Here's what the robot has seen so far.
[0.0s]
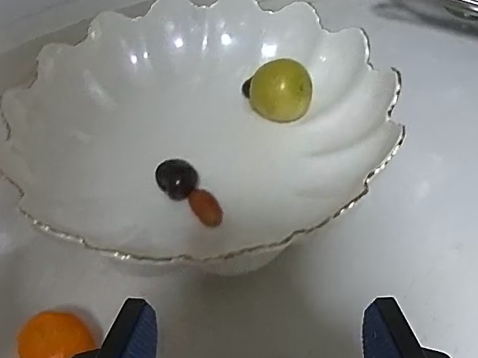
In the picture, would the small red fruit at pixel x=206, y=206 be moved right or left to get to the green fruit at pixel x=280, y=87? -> right
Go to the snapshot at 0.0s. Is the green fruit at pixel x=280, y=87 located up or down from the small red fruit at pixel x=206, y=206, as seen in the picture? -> up
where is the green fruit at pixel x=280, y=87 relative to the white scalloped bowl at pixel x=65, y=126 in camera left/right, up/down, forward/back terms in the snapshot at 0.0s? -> right 0.167m, up 0.027m, back 0.001m
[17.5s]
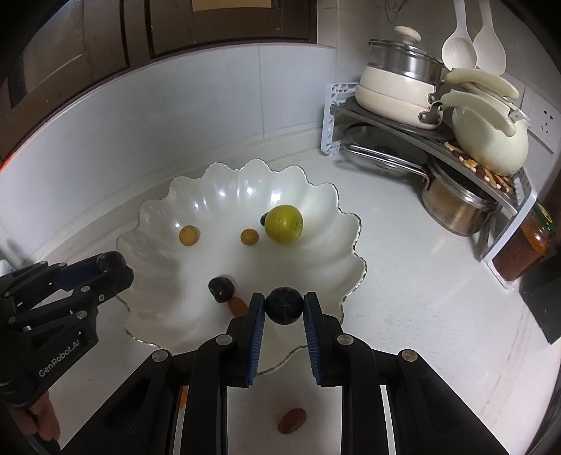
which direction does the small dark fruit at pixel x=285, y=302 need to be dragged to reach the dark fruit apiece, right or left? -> left
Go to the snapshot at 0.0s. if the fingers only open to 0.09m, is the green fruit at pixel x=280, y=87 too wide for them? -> no
